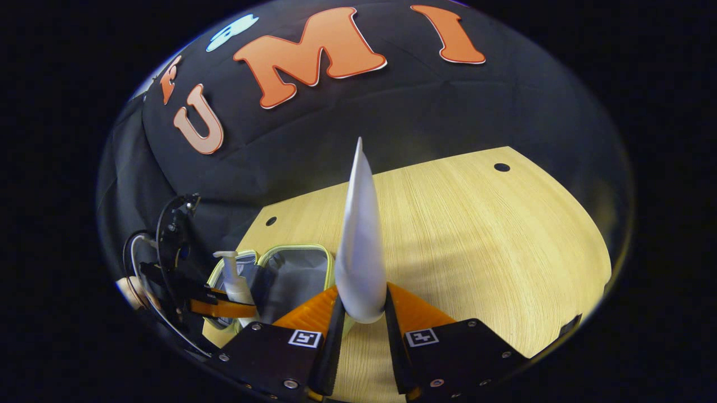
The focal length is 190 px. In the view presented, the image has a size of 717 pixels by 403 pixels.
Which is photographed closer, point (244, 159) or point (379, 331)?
point (379, 331)

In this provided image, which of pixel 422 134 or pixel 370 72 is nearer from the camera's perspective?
pixel 370 72

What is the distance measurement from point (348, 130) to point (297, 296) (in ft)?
1.64

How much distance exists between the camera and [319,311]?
0.299 feet

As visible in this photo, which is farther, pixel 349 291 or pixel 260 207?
pixel 260 207

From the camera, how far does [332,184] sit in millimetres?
648

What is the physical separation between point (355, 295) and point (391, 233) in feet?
1.07

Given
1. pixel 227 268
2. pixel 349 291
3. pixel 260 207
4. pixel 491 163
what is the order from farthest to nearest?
pixel 260 207, pixel 491 163, pixel 227 268, pixel 349 291

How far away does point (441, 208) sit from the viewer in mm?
416

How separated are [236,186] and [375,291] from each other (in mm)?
723

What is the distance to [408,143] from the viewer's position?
0.52 metres

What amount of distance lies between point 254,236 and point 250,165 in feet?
0.98

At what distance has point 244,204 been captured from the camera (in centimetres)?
68.0

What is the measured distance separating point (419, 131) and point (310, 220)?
0.46m

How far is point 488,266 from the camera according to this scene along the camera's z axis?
0.823ft

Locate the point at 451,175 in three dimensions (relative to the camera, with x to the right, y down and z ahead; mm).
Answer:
(284, -91, 497)

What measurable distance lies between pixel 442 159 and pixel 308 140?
45.7 cm

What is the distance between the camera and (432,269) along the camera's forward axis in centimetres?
29.9

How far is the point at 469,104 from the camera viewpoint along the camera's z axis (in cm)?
39.1

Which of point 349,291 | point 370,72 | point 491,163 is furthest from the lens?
point 491,163

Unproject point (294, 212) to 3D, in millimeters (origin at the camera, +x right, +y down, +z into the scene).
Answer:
(-235, 44, 631)

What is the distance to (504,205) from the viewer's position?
1.101ft

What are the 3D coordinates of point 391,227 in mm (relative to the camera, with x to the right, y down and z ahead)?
(80, 70, 427)
